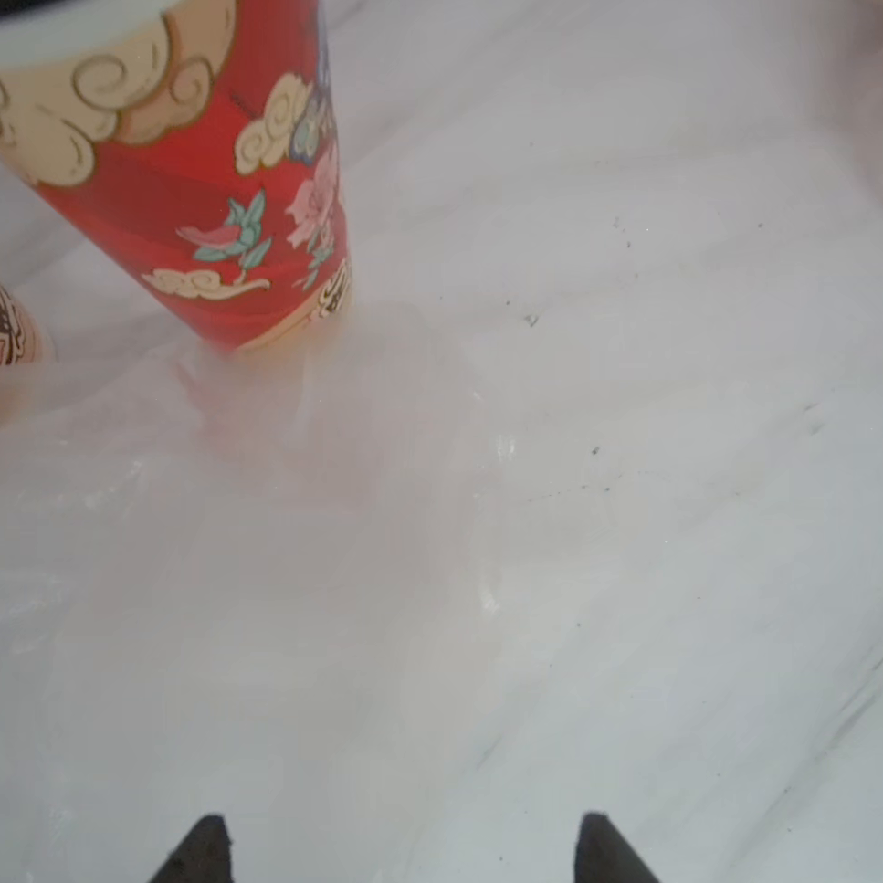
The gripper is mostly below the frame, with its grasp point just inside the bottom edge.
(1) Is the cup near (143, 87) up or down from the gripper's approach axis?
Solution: The gripper should go up.
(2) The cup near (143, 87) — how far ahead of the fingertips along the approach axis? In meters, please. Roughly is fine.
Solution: The cup near (143, 87) is 0.05 m ahead.
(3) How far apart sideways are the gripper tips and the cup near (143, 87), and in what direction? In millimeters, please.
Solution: About 40 mm left.
